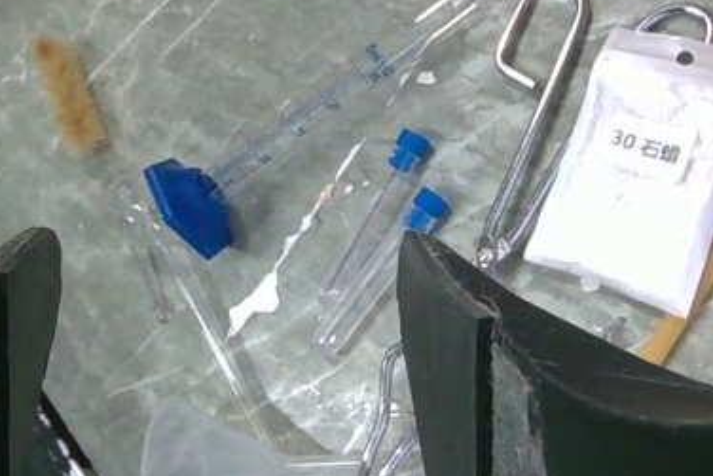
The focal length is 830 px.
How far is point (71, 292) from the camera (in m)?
0.462
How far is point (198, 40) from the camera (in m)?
0.454
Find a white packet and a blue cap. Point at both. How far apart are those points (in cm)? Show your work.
White packet: at (677, 90), depth ≈ 29.4 cm
Blue cap: at (192, 207), depth ≈ 37.5 cm
Offset in the image plane ≈ 18.7 cm
Depth offset = 37.5 - 29.4 = 8.1 cm
Total distance = √(offset in the image plane² + depth offset²) = √(18.7² + 8.1²) = 20.4 cm
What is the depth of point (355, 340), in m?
0.353
